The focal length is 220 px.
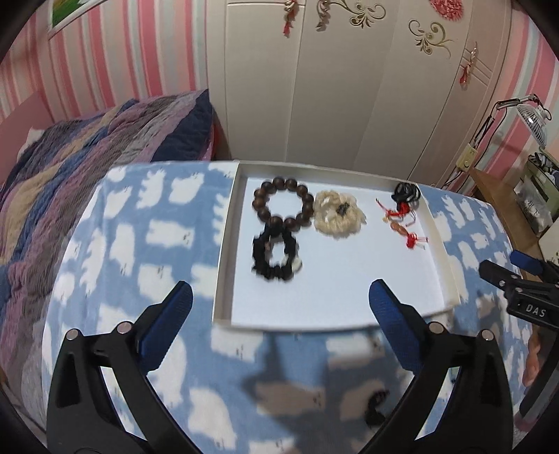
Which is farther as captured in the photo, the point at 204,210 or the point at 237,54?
the point at 237,54

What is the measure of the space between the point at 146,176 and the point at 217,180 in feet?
0.460

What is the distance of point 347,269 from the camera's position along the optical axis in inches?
10.75

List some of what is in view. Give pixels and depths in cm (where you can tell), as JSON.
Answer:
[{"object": "black scrunchie", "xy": [276, 257], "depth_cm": 27.5}, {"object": "brown wooden bead bracelet", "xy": [284, 208]}, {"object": "white wardrobe", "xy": [332, 87], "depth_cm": 82.7}, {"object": "cream scrunchie", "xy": [337, 217], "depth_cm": 29.7}, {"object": "patchwork quilt", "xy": [105, 157], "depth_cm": 69.2}, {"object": "white tray", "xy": [227, 244], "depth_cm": 26.2}]

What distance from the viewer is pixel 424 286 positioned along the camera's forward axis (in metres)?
0.263

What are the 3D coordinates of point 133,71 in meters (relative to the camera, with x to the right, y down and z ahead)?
(-1.150, -1.191, 1.087)

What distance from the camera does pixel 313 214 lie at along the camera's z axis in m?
0.305

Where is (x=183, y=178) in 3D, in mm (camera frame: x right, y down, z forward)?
(-163, -75, 337)

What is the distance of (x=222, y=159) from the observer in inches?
46.04

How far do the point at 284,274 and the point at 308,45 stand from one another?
90.7 cm

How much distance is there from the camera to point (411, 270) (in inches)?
10.98

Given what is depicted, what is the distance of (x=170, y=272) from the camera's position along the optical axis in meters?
0.243

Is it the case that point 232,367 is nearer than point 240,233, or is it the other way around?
point 232,367

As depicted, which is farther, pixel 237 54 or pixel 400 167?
pixel 400 167

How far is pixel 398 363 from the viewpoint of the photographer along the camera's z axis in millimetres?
200

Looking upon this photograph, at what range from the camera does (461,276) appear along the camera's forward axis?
275mm

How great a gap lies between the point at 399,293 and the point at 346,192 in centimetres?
18.6

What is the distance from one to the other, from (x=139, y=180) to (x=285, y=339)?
1.151ft
